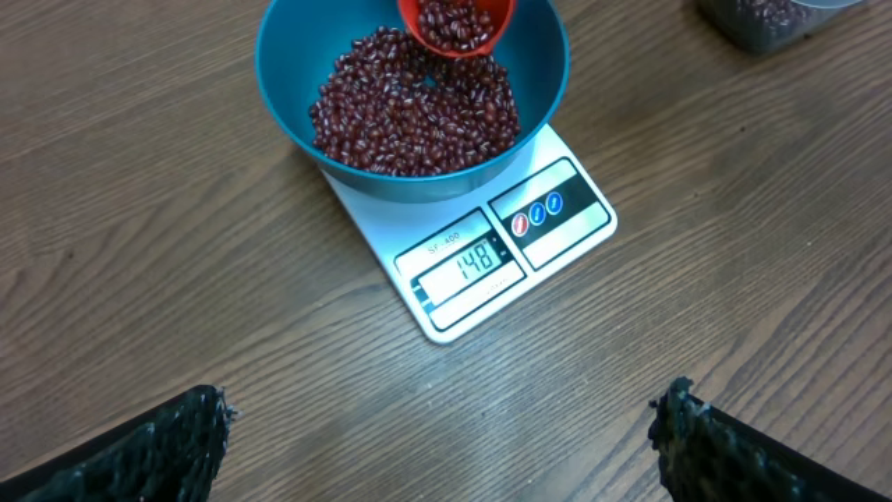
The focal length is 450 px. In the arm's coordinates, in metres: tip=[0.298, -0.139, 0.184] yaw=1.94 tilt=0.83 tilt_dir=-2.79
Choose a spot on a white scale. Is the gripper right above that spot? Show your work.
White scale: pixel (468, 248)
Spot straight below the gripper: (437, 423)
Gap right in the image ≈ 0.018 m
Gap up in the image ≈ 0.105 m
Image right, in the arm's axes = (cos(yaw), sin(yaw)) = (cos(1.94), sin(1.94)) = (-0.361, 0.933)
Image up, in the arm's axes = (-sin(yaw), cos(yaw)) = (-0.933, -0.361)
Move = gap right * image right + gap up * image up = 0.018 * (-0.361, 0.933) + 0.105 * (-0.933, -0.361) = (-0.104, -0.021) m
New position = tip + move = (0.298, -0.139) + (-0.104, -0.021) = (0.194, -0.160) m
Length of the move = sqrt((-0.104)^2 + (-0.021)^2) = 0.106 m
Lined up (within 0.02 m)? 0.106 >= 0.02, so no
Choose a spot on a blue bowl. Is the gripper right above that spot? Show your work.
Blue bowl: pixel (308, 28)
Spot straight below the gripper: (437, 423)
Gap right in the image ≈ -0.083 m
Gap up in the image ≈ 0.220 m
Image right, in the arm's axes = (cos(yaw), sin(yaw)) = (cos(1.94), sin(1.94)) = (-0.361, 0.933)
Image up, in the arm's axes = (-sin(yaw), cos(yaw)) = (-0.933, -0.361)
Move = gap right * image right + gap up * image up = -0.083 * (-0.361, 0.933) + 0.220 * (-0.933, -0.361) = (-0.175, -0.157) m
New position = tip + move = (0.298, -0.139) + (-0.175, -0.157) = (0.123, -0.296) m
Length of the move = sqrt((-0.175)^2 + (-0.157)^2) = 0.235 m
Lined up (within 0.02 m)? 0.235 >= 0.02, so no
